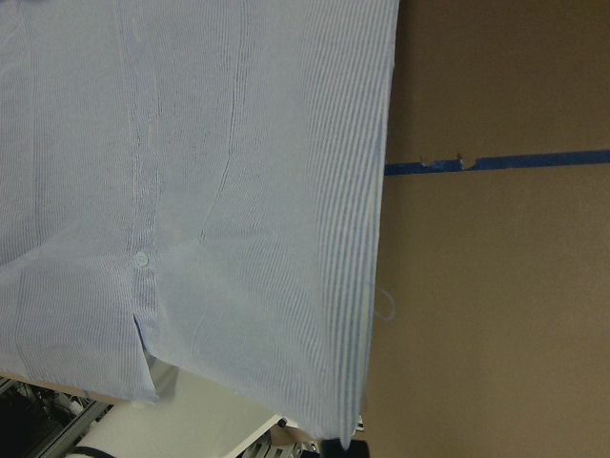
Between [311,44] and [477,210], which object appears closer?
[311,44]

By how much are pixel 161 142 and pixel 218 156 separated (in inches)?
2.67

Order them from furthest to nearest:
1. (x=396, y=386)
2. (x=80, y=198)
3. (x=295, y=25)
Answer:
(x=396, y=386) → (x=80, y=198) → (x=295, y=25)

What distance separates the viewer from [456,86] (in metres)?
0.329

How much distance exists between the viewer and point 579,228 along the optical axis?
1.115 ft

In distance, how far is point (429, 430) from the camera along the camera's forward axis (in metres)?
0.499

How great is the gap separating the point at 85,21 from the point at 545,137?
419mm

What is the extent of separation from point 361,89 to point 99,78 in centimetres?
27.1

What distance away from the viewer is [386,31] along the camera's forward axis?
0.303 m

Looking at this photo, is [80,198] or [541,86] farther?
[80,198]

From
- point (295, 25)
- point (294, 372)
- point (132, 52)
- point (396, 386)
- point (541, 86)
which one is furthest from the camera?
point (396, 386)

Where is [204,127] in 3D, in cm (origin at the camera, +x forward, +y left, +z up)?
(37.0, 8.5, 8.4)

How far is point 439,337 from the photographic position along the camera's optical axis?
437mm

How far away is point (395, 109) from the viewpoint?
0.354 meters

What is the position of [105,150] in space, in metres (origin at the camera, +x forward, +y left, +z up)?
(0.427, 0.195, 0.075)

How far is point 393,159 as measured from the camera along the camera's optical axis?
1.224ft

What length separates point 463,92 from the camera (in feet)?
1.080

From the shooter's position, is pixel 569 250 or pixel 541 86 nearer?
pixel 541 86

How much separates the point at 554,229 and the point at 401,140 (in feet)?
0.455

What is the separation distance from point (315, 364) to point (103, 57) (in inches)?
14.49

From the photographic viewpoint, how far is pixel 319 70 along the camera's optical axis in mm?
320

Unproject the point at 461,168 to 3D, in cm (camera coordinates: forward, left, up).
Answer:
(35.3, -12.5, 4.7)

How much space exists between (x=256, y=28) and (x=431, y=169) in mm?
179
